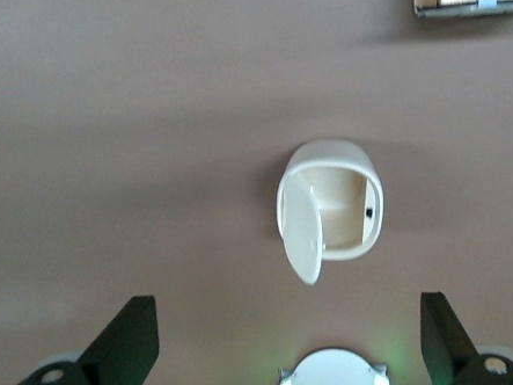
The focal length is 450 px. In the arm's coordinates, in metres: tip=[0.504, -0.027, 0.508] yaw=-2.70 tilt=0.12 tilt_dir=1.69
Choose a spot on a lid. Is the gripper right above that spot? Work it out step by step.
Lid: pixel (301, 232)
Spot straight below the gripper: (329, 87)
Error right in the picture: about -0.033 m
Error up in the picture: about -0.164 m
Picture right, in the arm's axes = (cos(yaw), sin(yaw)) = (cos(-2.70), sin(-2.70)) = (-0.904, -0.427)
Picture up, in the arm's axes = (-sin(yaw), cos(yaw)) = (0.427, -0.904)
Move = error right * picture right + error up * picture up = -0.033 * (-0.904, -0.427) + (-0.164) * (0.427, -0.904) = (-0.040, 0.162) m
Target = tip + move = (0.504, -0.027) + (-0.040, 0.162) = (0.464, 0.135) m
Distance to move = sqrt((-0.040)^2 + 0.162^2) = 0.167 m
Lined up (within 0.02 m)? 0.167 >= 0.02, so no
